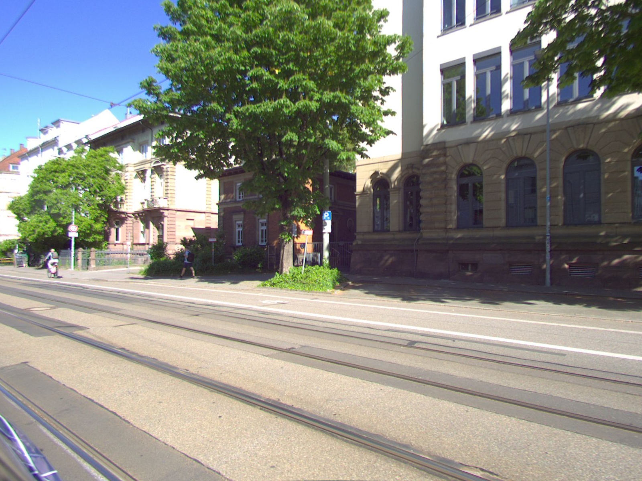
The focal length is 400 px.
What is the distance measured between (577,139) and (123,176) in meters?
38.5

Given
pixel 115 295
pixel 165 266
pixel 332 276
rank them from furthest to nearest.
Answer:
1. pixel 165 266
2. pixel 332 276
3. pixel 115 295

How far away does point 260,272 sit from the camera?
24854 mm

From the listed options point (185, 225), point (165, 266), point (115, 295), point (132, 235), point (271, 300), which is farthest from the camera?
point (132, 235)

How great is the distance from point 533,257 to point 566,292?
2.56 meters

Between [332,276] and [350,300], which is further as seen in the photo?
[332,276]

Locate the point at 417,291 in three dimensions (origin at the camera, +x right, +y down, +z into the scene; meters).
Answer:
(3.68, 1.89, 15.14)

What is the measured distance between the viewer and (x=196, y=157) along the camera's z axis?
58.5 ft

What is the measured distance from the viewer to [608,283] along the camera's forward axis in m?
14.4

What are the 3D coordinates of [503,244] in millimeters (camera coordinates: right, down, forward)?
(7805, 174, 16851)

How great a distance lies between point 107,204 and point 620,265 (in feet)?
131

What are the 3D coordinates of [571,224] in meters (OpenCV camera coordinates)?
(9.84, -0.60, 15.38)

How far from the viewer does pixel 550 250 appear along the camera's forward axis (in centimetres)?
1555

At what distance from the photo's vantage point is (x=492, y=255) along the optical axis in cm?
1726

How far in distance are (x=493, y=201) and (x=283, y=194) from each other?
9.21 metres

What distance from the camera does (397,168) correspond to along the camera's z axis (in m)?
21.4

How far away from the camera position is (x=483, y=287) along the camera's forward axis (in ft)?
51.6

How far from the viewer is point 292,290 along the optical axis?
15.9 metres

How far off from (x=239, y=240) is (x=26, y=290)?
15488 millimetres

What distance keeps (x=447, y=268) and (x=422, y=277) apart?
4.34ft

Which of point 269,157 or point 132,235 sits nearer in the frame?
point 269,157

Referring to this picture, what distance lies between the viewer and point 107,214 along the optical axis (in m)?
38.3

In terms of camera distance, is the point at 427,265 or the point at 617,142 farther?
the point at 427,265
